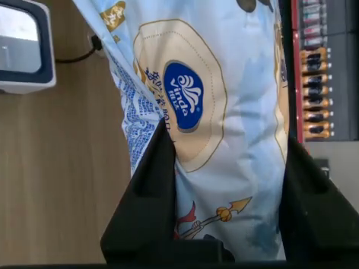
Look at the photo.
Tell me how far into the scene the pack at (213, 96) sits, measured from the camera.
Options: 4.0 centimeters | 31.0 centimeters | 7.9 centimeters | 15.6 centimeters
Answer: 7.9 centimeters
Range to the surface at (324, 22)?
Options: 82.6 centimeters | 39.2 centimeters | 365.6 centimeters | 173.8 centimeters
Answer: 173.8 centimeters
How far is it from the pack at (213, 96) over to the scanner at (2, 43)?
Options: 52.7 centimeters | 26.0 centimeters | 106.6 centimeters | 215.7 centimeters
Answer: 26.0 centimeters
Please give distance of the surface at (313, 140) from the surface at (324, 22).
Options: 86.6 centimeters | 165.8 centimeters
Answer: 86.6 centimeters
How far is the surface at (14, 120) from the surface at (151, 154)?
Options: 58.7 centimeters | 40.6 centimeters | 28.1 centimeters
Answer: 28.1 centimeters
